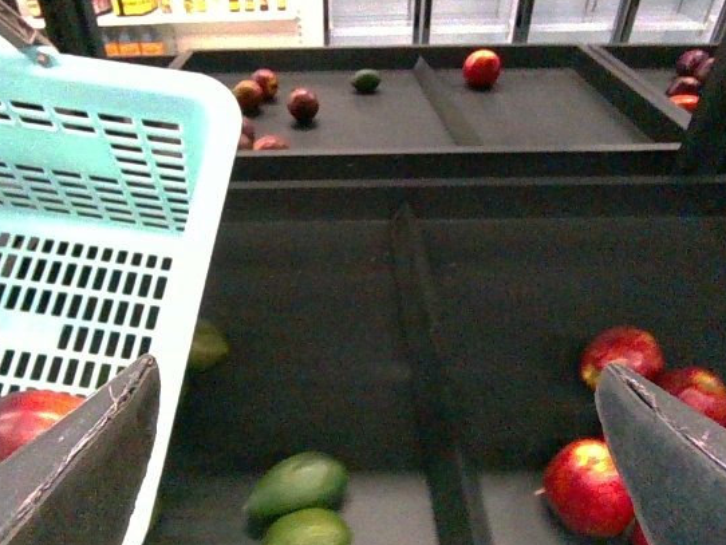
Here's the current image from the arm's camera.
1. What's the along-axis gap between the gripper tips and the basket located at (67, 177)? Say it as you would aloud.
thirty-three centimetres
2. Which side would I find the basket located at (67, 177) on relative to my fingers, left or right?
left
